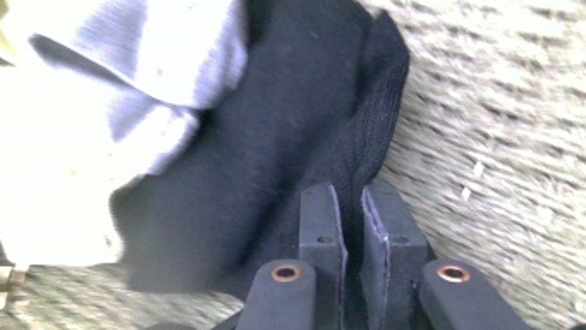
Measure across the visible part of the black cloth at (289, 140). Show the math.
Physical size ≈ 14.0 cm
Endpoints: (194, 290), (369, 14)
Size in the image = sqrt((369 - 194)^2 + (290 - 14)^2) = 327 px
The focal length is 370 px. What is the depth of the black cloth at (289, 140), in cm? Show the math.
Distance = focal length * physical size / size in the image = 370 * 14.0 / 327 = 15.8 cm
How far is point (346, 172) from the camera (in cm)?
13.4
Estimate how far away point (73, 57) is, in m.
0.124
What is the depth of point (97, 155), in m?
0.139
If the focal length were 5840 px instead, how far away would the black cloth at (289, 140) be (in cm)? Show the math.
Distance = focal length * physical size / size in the image = 5840 * 14.0 / 327 = 250.0 cm
